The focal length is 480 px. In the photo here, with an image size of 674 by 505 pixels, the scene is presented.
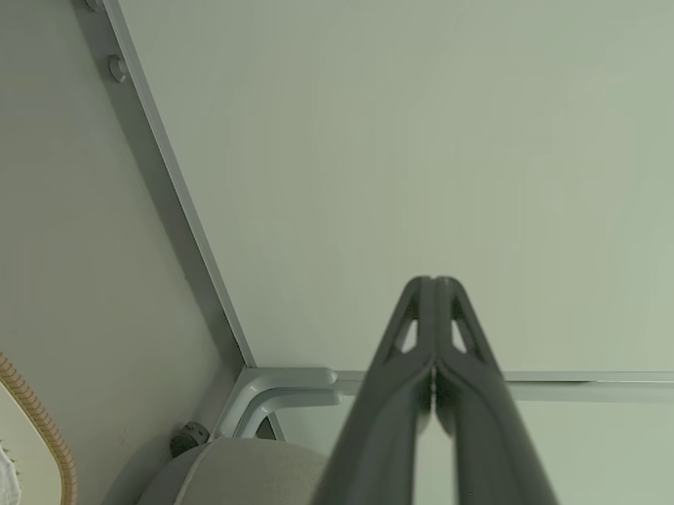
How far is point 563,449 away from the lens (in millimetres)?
970

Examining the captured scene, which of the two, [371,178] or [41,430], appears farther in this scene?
[371,178]

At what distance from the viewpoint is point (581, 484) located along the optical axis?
100.9 centimetres

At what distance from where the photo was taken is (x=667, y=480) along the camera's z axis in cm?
94.6

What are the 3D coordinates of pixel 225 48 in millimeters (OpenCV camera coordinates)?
(-150, -284, 724)

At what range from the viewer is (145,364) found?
852 millimetres

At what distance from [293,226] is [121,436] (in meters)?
0.432

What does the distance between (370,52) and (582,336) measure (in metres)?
0.606

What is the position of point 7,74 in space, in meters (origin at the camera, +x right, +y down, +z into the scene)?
(-0.402, -0.218, 0.665)

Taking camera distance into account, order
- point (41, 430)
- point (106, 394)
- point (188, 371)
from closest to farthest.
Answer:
point (41, 430) < point (106, 394) < point (188, 371)

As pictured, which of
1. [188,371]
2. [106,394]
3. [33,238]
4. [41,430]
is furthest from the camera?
[188,371]

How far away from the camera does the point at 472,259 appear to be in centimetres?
79.4

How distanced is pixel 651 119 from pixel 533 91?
16.9cm

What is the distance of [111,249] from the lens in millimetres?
811

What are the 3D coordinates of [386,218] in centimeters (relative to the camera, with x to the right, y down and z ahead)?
(8.5, -5.6, 79.6)

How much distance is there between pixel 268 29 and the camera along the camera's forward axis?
698mm

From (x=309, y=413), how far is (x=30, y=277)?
62.7 cm

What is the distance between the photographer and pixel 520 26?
2.009ft

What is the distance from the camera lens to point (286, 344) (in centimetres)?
99.0

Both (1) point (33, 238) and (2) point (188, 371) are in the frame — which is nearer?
(1) point (33, 238)

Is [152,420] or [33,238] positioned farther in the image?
[152,420]

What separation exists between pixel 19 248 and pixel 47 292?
0.225 feet

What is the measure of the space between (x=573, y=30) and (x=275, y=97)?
0.419 metres
